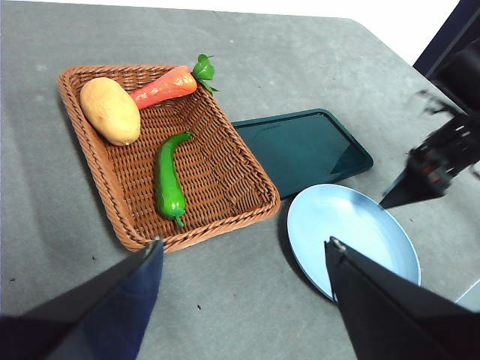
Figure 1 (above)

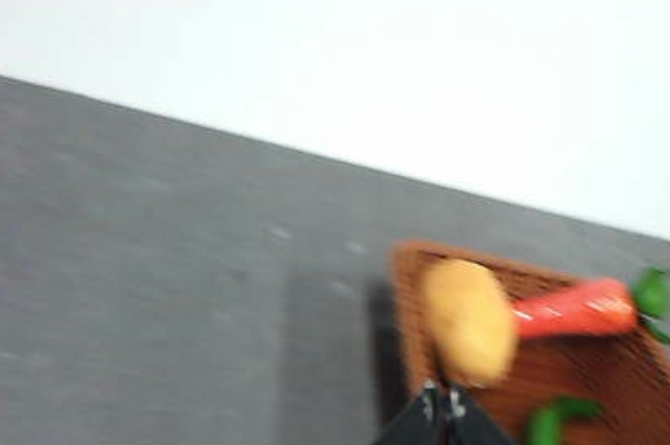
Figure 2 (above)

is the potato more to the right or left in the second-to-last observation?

left

